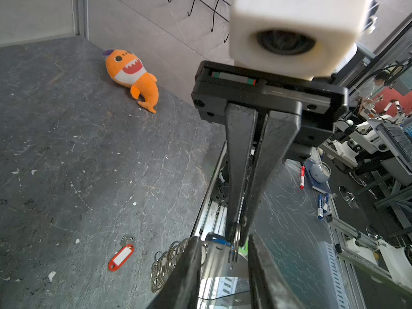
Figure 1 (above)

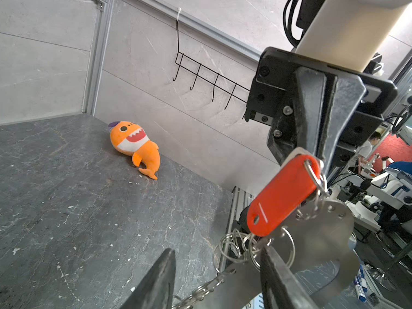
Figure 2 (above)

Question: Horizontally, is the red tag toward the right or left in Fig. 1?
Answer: left

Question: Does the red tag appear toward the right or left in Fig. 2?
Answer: right

